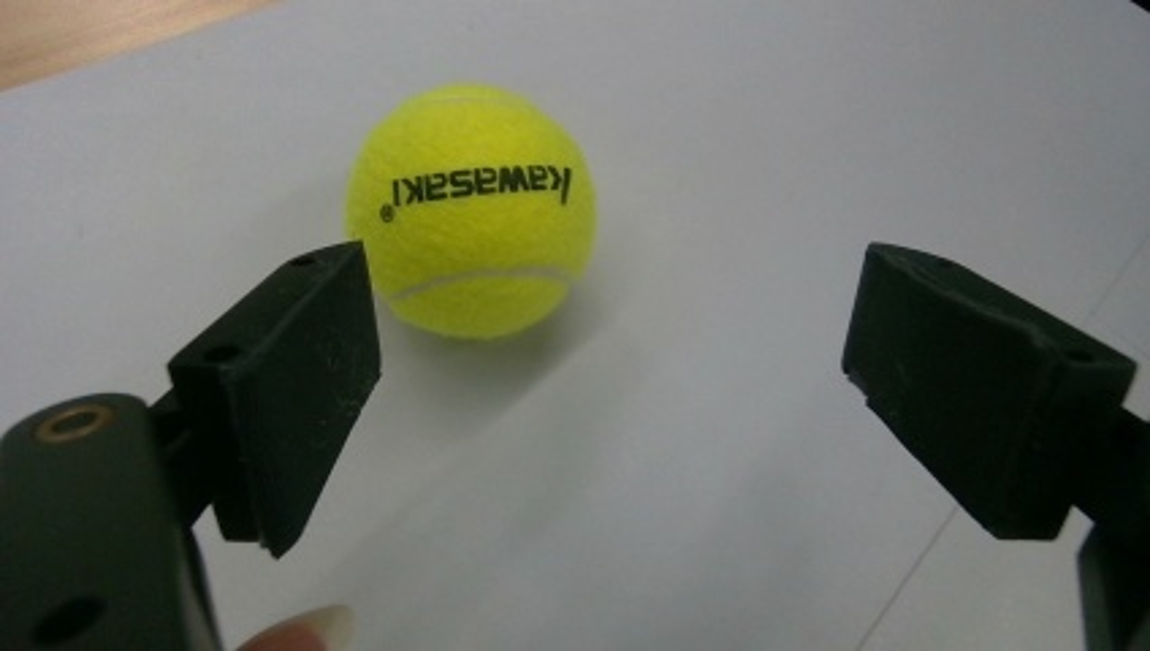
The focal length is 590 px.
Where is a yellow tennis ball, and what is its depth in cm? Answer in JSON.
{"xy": [470, 210], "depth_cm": 13.1}
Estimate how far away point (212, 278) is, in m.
0.177
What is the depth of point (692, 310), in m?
0.198
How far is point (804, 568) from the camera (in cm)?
16.4
